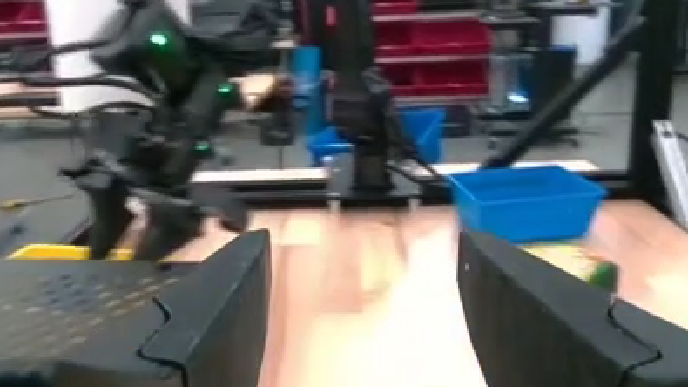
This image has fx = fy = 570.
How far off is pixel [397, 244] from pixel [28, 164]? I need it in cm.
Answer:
378.4 cm
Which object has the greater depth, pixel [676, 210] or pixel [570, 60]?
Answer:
pixel [570, 60]
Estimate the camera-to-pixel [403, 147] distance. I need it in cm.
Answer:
78.0 cm
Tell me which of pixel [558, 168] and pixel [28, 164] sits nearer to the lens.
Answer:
pixel [558, 168]
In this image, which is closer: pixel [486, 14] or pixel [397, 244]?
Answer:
pixel [397, 244]
